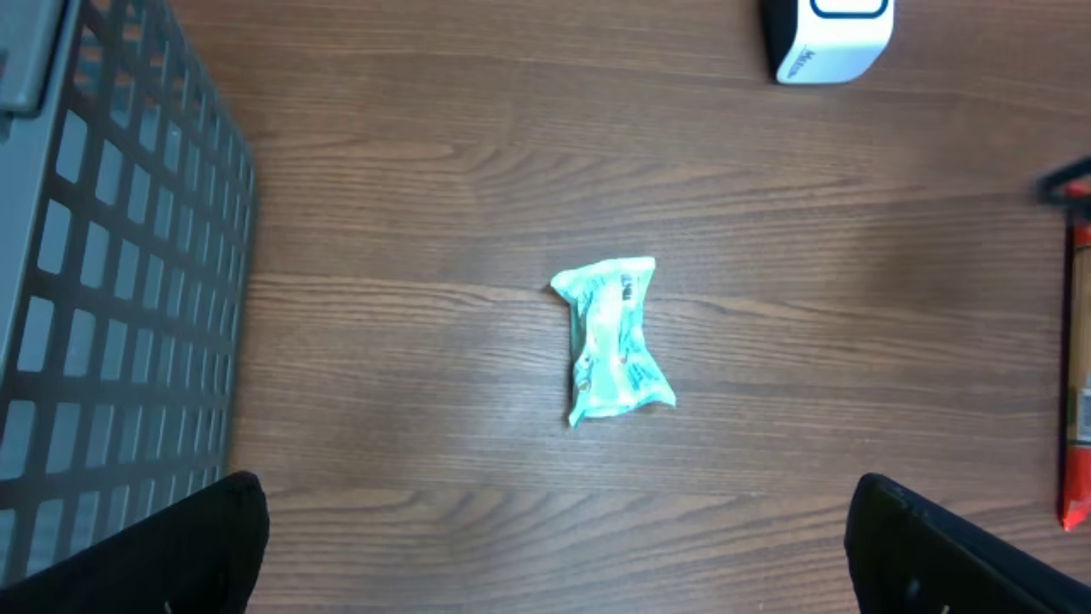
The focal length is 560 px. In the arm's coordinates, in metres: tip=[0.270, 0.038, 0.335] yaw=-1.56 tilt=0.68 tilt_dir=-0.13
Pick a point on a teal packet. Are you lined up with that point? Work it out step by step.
Teal packet: at (619, 382)
Going straight down, the gripper lands at: (495, 448)
Error right in the image ≈ 0.093 m
Error up in the image ≈ 0.050 m
Image right, in the arm's axes = (cos(yaw), sin(yaw)) = (cos(-1.56), sin(-1.56)) = (0.011, -1.000)
Image up, in the arm's axes = (-sin(yaw), cos(yaw)) = (1.000, 0.011)
Move = error right * image right + error up * image up = 0.093 * (0.011, -1.000) + 0.050 * (1.000, 0.011) = (0.051, -0.092) m
New position = tip + move = (0.270, 0.038) + (0.051, -0.092) = (0.321, -0.054) m
Distance to move = sqrt(0.051^2 + (-0.092)^2) = 0.105 m
Lined up (within 0.02 m)? 0.105 >= 0.02, so no
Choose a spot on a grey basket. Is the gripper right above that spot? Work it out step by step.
Grey basket: at (126, 167)
Going straight down, the gripper lands at: (495, 448)
Error right in the image ≈ -0.174 m
Error up in the image ≈ 0.126 m
Image right, in the arm's axes = (cos(yaw), sin(yaw)) = (cos(-1.56), sin(-1.56)) = (0.011, -1.000)
Image up, in the arm's axes = (-sin(yaw), cos(yaw)) = (1.000, 0.011)
Move = error right * image right + error up * image up = -0.174 * (0.011, -1.000) + 0.126 * (1.000, 0.011) = (0.124, 0.175) m
New position = tip + move = (0.270, 0.038) + (0.124, 0.175) = (0.394, 0.213) m
Distance to move = sqrt(0.124^2 + 0.175^2) = 0.214 m
Lined up (within 0.02 m)? 0.214 >= 0.02, so no
